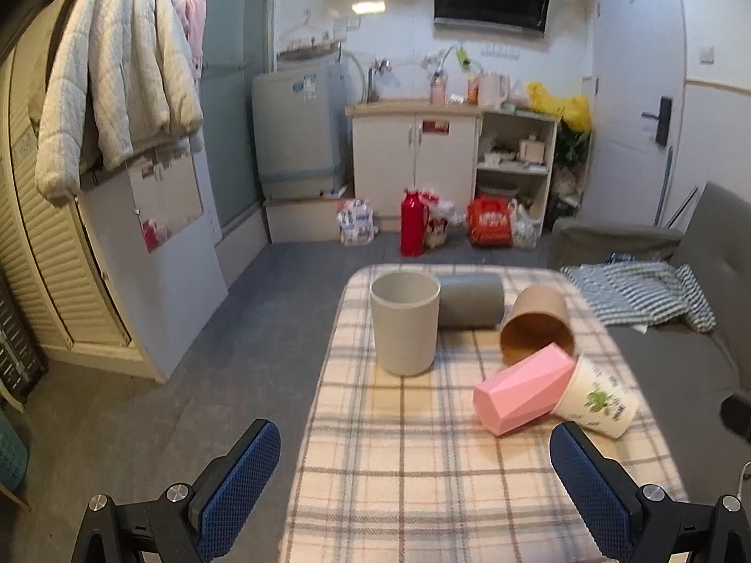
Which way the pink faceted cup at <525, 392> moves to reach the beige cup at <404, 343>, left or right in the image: left.
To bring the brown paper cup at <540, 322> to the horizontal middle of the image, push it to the left.
